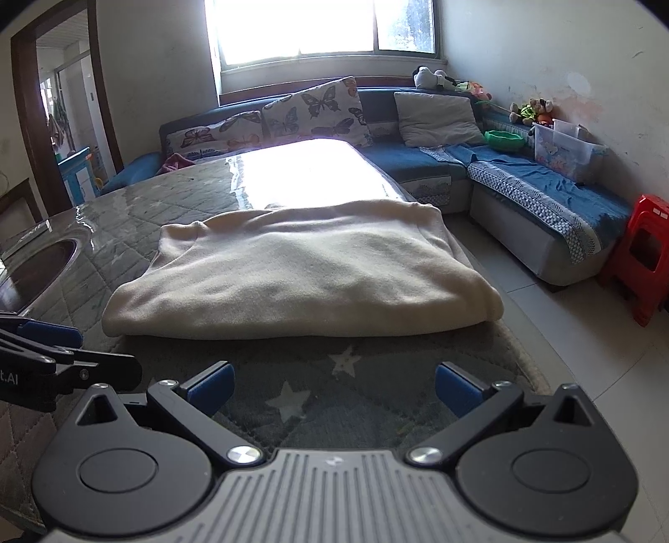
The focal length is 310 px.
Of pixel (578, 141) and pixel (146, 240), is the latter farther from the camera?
No
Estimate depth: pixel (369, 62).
221.9 centimetres
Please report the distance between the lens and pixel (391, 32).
215.5 centimetres
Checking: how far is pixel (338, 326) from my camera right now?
18.6 centimetres
